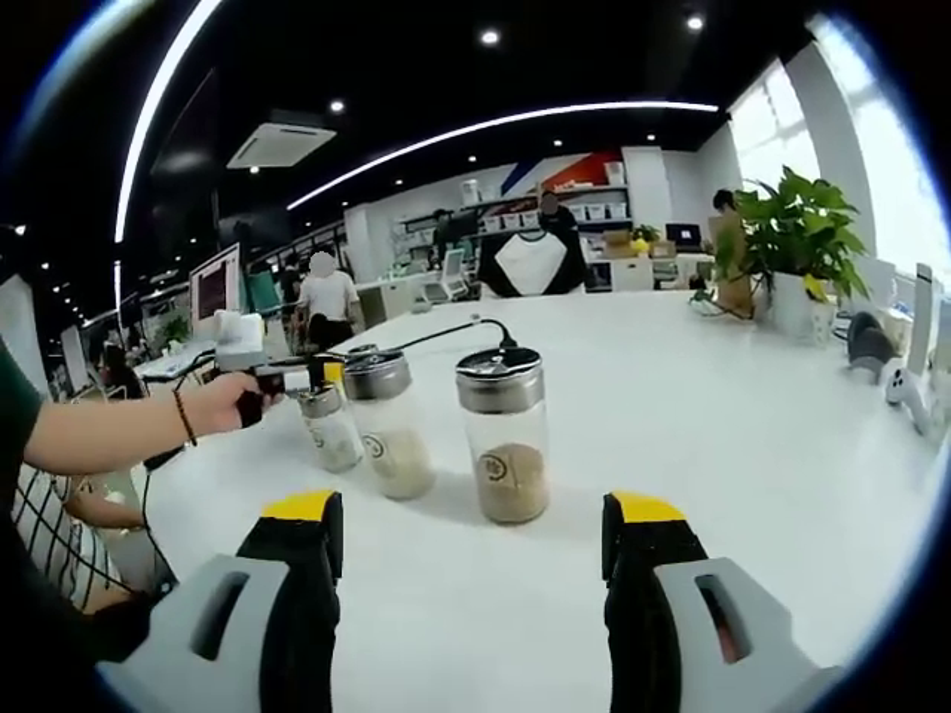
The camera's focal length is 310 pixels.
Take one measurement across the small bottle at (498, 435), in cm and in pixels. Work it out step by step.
True size ≈ 4.9 cm
Edges: (469, 437), (546, 433)
Size in pixels = √((546 - 469)² + (437 - 433)²) = 77 px
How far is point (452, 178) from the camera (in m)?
4.905
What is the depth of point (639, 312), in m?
0.701
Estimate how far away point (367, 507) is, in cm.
24.1
